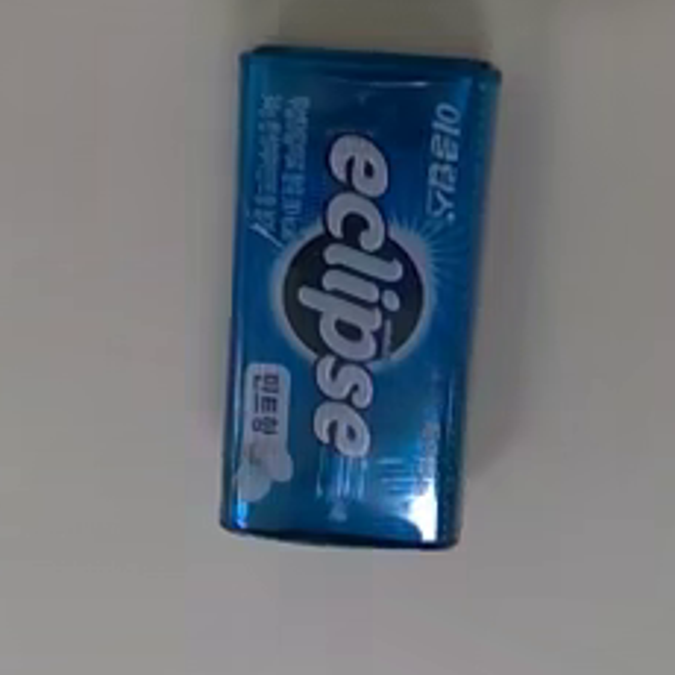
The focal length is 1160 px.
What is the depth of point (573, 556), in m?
0.208
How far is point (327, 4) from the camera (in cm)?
19.2
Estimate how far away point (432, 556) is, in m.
0.210
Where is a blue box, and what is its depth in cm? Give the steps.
Pixel: (362, 162)
Opposite edges: (340, 544), (371, 55)
Size in pixels = sqrt((371 - 340)^2 + (544 - 55)^2) = 490 px
Actual size: about 7.8 cm
Distance from the camera = focal length * actual size / size in pixels = 1160 * 7.8 / 490 = 18.5 cm
